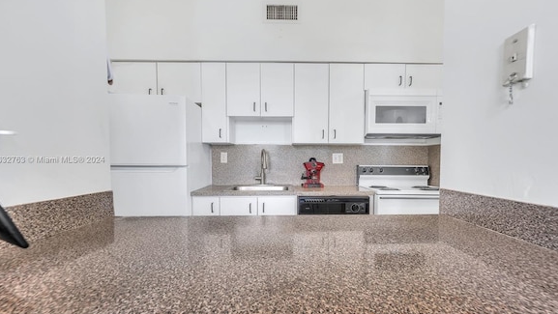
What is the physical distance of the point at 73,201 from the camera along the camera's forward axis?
74 cm

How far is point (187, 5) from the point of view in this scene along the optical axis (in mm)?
2255

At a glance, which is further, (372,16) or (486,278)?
(372,16)

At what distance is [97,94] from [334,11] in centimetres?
217

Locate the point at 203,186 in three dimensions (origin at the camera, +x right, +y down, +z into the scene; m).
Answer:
(-0.74, 0.30, 2.32)

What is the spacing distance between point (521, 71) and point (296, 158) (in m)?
2.00

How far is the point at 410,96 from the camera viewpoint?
2.07m

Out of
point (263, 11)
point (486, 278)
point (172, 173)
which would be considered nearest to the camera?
point (486, 278)

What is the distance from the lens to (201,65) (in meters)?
2.23

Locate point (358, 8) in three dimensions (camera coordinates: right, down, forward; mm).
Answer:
(772, -1435, 2212)

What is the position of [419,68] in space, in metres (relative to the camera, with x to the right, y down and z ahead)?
(1.35, -0.85, 2.16)

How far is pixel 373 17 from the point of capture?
7.24 ft

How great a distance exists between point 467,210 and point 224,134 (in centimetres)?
195

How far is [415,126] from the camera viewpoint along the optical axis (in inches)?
82.4

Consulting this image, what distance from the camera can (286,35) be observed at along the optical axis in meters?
2.24

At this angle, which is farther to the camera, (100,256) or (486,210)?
(486,210)

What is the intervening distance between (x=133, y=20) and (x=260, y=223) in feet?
8.11

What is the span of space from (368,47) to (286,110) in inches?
39.3

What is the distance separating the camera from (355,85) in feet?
7.21

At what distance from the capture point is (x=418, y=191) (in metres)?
1.97

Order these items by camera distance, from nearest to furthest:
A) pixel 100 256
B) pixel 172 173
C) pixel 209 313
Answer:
1. pixel 209 313
2. pixel 100 256
3. pixel 172 173

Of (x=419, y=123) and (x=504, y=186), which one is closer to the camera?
(x=504, y=186)

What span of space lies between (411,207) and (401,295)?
6.18 feet
